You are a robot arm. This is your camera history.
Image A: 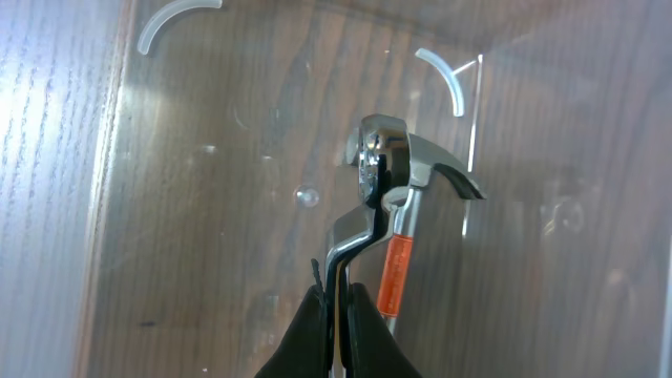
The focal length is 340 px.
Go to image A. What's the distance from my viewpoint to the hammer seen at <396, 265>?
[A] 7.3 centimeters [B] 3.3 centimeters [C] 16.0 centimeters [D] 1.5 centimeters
C
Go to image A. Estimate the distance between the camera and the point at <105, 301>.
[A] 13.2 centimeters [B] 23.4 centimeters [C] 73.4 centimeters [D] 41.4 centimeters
A
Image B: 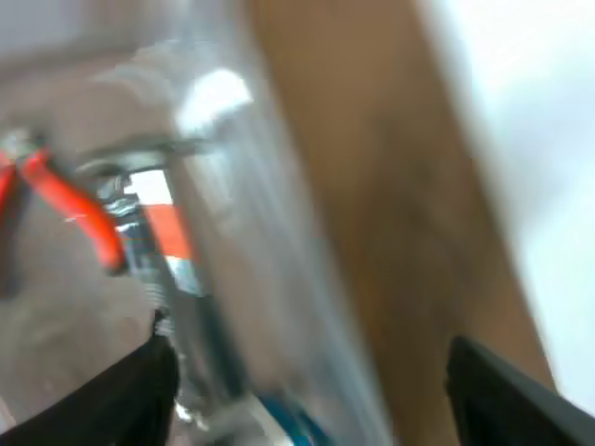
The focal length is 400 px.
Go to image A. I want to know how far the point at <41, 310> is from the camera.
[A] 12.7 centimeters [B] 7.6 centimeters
A
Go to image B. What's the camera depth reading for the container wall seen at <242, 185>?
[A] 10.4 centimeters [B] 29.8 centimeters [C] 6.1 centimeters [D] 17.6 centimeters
B
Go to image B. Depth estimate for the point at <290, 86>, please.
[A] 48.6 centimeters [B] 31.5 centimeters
B
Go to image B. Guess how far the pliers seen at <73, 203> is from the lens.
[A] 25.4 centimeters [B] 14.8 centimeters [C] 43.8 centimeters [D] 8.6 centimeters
A
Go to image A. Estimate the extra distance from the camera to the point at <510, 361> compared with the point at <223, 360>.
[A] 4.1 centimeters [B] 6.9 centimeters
A
